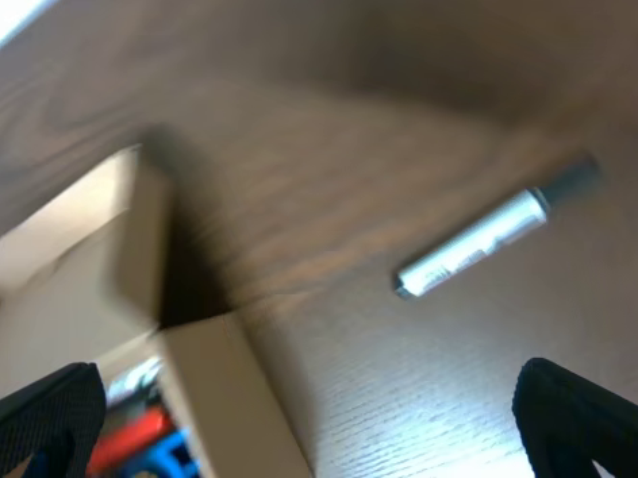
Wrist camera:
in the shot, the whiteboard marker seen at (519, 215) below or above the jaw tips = above
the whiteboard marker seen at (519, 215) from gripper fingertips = 23 cm
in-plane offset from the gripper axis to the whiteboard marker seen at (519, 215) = right: 13 cm / down: 3 cm
